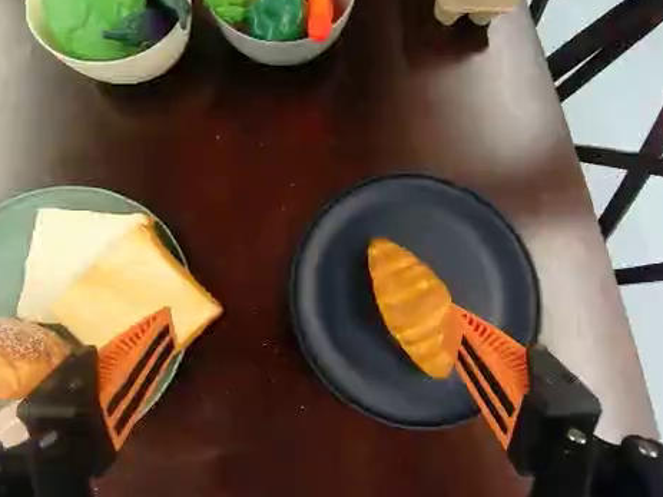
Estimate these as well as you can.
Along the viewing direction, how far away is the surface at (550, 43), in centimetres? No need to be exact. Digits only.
139

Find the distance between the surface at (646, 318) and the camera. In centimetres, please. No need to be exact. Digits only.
119

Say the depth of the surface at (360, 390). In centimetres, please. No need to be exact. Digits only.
34

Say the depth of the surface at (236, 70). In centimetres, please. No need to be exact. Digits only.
40

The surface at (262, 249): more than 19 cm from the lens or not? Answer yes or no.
Yes

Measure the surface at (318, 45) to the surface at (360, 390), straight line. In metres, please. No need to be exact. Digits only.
0.36

